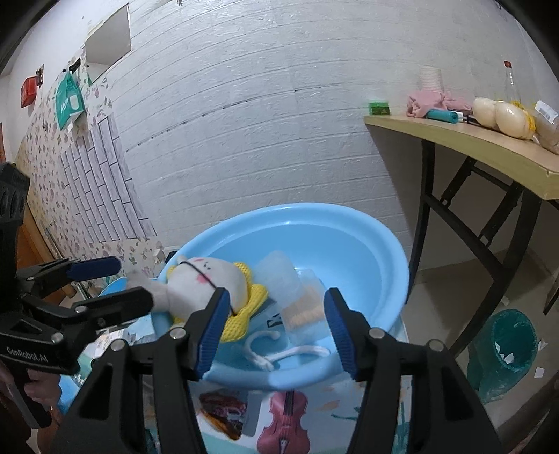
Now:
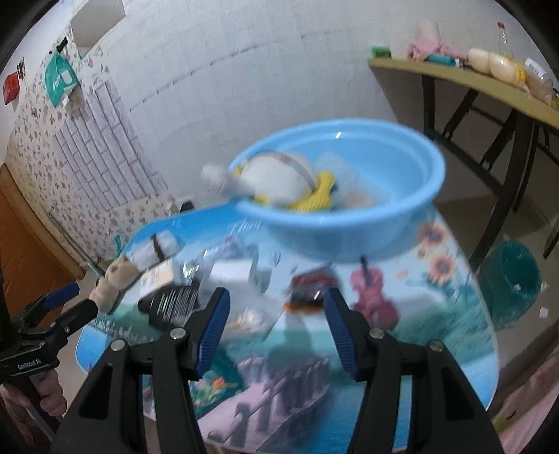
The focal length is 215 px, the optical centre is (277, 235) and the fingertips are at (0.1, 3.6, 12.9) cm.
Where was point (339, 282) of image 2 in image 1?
[254, 405]
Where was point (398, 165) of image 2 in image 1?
[362, 268]
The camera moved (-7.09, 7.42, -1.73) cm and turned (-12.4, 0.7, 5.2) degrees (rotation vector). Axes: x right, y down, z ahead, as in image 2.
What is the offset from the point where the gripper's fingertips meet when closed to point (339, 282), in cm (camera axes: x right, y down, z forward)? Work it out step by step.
In image 1: (254, 405)
Lens distortion: noticeable, but triangulation still works here
Corrected for the turn = (254, 405) rotated by (12.4, -0.7, -5.2) degrees = (266, 341)
Parallax in x = 266 - 339 = -73 px
Pixels from centre = 266 - 277 = -11 px
Depth = (focal length * move right - pixels from centre * move ahead) / parallax = (215 * (-7.09) - (-11) * (-1.73)) / (-73) = (-1524.35 - 19.03) / (-73) = -1543.38 / (-73) = 21.1 cm
Right of the camera ~ 6.4 cm
Down from the camera ~ 4.9 cm
Offset = (right, down, depth) - fingertips = (6.4, 4.9, 21.1) - (0.1, 3.6, 12.9) = (6.3, 1.3, 8.2) cm
Between the fingers? no
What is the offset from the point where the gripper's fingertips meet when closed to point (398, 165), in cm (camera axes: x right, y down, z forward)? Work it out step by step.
In image 1: (362, 268)
Lens distortion: too large to triangulate
Depth ~ 24.6 cm
Right of the camera ~ 16.5 cm
Down from the camera ~ -9.5 cm
Offset = (right, down, depth) - fingertips = (16.5, -9.5, 24.6) - (0.1, 3.6, 12.9) = (16.4, -13.1, 11.7) cm
Between the fingers? no
